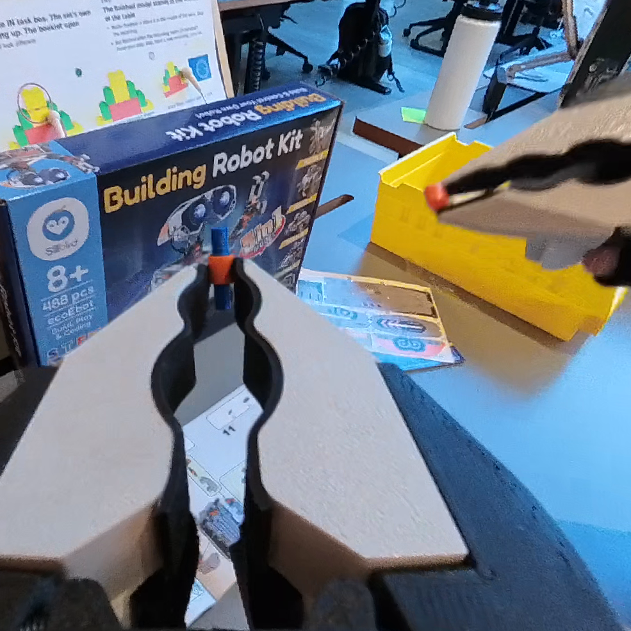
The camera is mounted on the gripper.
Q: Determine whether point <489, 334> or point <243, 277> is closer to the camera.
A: point <243, 277>
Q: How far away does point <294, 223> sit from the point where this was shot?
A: approx. 0.529 metres
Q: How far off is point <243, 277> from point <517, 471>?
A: approx. 0.440 metres
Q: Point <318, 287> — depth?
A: approx. 0.634 metres
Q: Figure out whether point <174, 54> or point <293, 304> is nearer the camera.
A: point <293, 304>
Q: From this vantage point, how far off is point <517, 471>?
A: approx. 0.493 metres
